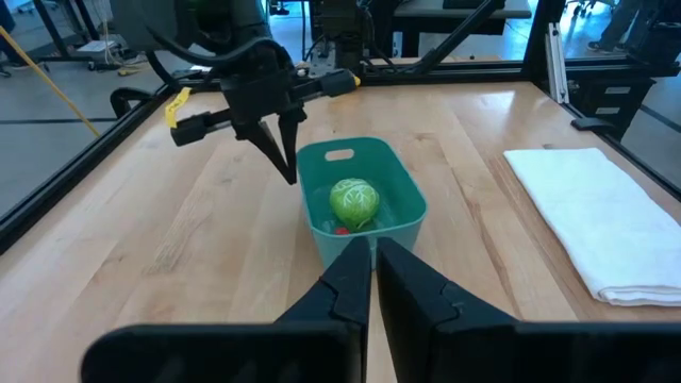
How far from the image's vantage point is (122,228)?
36.5 centimetres

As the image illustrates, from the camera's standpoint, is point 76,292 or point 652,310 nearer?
point 652,310

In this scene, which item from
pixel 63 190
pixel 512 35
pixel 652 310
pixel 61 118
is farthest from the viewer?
pixel 61 118

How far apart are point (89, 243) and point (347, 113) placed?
39.5 cm

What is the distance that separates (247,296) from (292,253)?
0.189 ft

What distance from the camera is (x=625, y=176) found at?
0.392m

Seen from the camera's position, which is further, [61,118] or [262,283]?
[61,118]

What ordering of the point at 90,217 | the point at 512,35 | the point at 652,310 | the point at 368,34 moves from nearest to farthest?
the point at 652,310, the point at 90,217, the point at 368,34, the point at 512,35

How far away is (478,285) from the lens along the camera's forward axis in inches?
11.37

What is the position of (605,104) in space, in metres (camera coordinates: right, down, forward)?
(0.533, -0.183, 0.691)

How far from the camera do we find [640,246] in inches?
12.04

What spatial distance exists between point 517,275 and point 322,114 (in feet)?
1.284

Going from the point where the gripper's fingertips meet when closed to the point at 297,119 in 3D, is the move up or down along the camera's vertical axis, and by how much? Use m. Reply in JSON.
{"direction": "up", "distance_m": 0.092}

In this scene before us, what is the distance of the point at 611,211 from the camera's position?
346 mm

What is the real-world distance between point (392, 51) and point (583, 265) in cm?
86.7

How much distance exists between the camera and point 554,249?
317 mm

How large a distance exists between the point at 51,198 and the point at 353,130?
39.5 centimetres

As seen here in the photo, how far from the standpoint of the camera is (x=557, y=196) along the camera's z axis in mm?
370

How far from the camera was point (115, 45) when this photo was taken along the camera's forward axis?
3489mm

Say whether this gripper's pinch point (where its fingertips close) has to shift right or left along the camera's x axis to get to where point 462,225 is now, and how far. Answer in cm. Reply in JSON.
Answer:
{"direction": "right", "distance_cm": 11.0}

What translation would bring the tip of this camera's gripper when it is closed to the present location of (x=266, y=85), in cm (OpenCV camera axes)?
(-7.2, -10.8, 16.9)

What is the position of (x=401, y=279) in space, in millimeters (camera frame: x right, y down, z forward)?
(13, 19, 76)

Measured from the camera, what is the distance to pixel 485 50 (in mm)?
778

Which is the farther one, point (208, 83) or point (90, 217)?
point (208, 83)

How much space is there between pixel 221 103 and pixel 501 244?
1.717 ft

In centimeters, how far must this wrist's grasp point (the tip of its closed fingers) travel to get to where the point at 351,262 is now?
2.6

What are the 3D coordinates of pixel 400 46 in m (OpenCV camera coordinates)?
(0.173, -0.449, 1.036)
